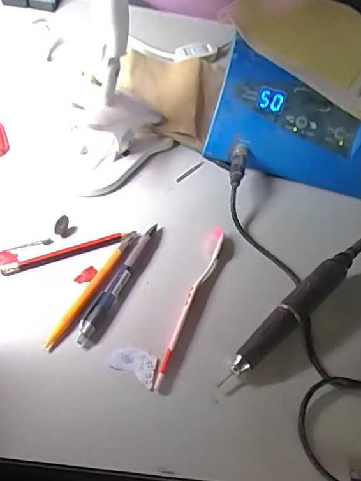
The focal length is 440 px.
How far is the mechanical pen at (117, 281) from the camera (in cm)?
40.2
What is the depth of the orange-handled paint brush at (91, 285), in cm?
39.8
